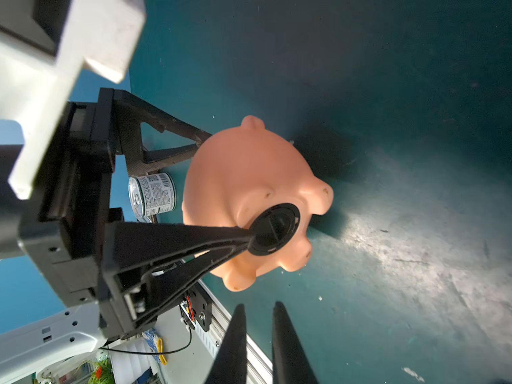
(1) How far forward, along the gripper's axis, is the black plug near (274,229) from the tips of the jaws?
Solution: In the gripper's forward direction, the gap from the tips to the black plug near (274,229) measures 6.5 cm.
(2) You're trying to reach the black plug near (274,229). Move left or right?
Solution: Horizontally, the black plug near (274,229) is offset from the gripper to the right.
